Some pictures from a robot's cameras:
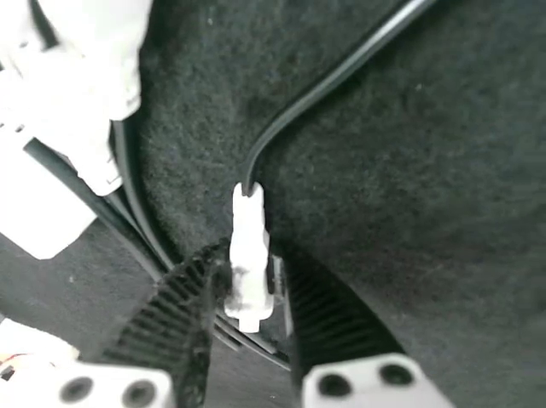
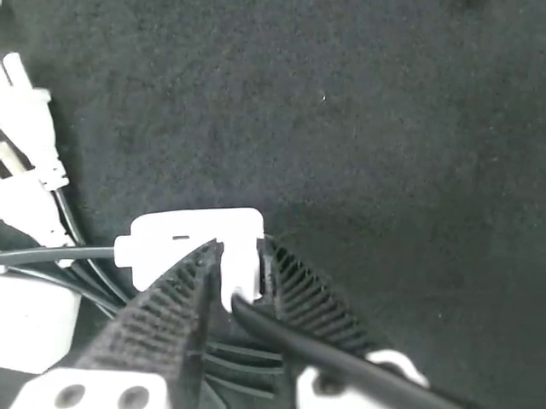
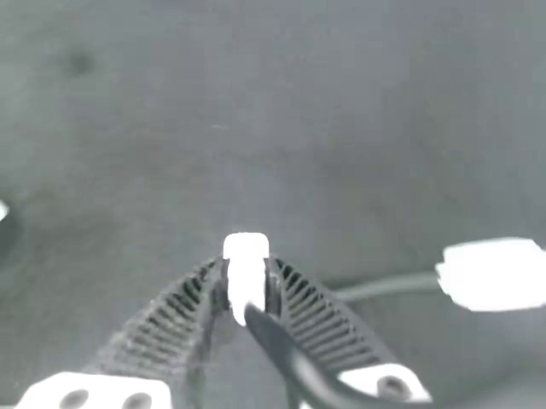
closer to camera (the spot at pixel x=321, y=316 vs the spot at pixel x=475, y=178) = spot at pixel x=321, y=316
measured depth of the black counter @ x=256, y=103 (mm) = 212
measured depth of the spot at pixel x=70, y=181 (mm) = 204
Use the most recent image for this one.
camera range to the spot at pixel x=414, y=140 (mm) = 222
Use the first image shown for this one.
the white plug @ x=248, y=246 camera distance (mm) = 110
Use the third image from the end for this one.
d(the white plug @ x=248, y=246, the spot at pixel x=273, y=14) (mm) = 61
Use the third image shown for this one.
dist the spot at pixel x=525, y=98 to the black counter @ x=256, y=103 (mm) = 158
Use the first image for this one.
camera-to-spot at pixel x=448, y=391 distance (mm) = 153
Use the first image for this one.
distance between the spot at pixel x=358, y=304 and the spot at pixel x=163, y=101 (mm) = 69
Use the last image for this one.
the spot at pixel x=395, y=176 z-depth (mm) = 221
